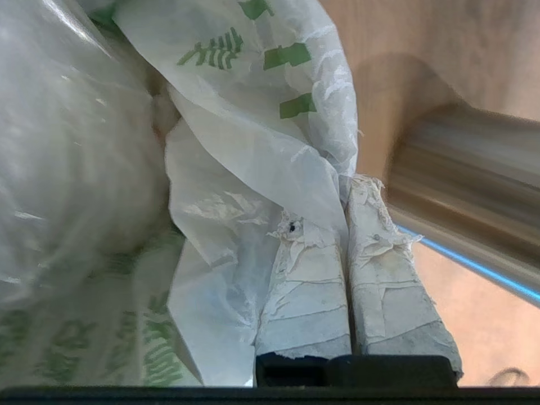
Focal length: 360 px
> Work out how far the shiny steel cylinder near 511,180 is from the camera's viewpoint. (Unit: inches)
Looks like 15.9 inches.
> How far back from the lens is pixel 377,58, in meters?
Roughly 0.443 meters.
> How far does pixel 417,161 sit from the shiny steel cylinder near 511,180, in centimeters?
Close to 12.9 centimeters.
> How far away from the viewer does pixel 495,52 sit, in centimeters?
51.7 centimeters, roughly.
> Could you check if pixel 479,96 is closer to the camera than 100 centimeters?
yep
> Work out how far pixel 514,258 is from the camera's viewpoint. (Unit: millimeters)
I'd estimate 400 millimeters.
